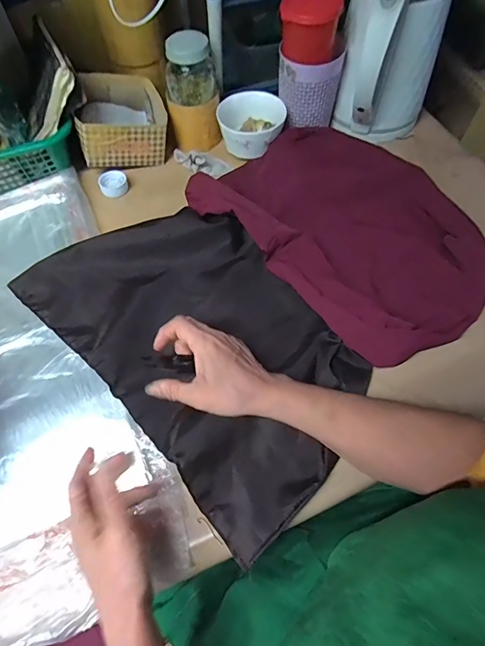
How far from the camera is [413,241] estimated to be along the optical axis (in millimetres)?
521

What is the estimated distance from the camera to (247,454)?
0.398 meters

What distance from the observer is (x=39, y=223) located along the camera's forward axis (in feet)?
1.824

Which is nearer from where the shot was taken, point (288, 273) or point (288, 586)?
point (288, 586)

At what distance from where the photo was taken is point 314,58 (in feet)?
1.884

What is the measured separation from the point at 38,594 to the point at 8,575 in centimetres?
3.2

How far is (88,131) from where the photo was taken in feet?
1.873

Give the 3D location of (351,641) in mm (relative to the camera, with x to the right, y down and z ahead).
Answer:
(60, 175, 201)

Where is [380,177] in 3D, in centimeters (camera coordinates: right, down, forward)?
(18.8, -19.6, 56.0)

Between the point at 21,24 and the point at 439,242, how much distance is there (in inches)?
27.86

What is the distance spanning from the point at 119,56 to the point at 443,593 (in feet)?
2.615

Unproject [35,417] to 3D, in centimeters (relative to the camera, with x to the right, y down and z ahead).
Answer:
(-22.8, 10.6, 41.3)

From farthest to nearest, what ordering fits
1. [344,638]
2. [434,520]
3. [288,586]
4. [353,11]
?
[353,11] > [288,586] > [434,520] > [344,638]

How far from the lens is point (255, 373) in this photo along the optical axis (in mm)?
389

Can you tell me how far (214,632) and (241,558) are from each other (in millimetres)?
103

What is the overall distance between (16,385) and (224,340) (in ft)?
0.811

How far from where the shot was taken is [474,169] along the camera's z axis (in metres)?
0.628

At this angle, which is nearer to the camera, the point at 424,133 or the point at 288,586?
the point at 288,586

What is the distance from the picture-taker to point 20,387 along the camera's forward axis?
1.409 feet

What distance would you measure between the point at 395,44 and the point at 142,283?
47.3 cm

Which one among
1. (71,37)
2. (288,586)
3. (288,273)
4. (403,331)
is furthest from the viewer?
(71,37)

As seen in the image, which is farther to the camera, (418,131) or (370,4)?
(418,131)

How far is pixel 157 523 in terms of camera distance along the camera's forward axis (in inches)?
14.24
